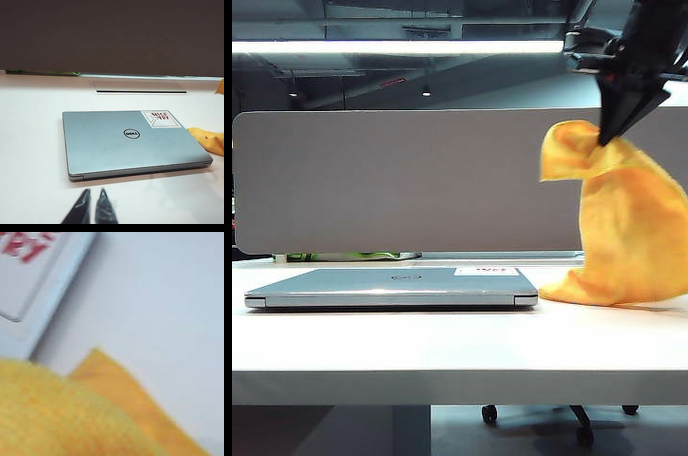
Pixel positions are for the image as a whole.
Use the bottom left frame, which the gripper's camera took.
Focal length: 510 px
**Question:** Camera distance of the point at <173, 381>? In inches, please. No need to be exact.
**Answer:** Roughly 12 in.

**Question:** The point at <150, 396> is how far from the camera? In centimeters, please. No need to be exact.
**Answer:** Roughly 29 cm.

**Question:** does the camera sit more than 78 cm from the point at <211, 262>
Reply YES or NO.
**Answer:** NO.

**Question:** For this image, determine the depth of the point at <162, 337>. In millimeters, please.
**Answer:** Roughly 308 mm.

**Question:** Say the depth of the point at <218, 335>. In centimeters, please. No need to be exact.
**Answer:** Roughly 31 cm.

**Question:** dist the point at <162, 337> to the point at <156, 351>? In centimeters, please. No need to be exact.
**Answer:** Roughly 1 cm.

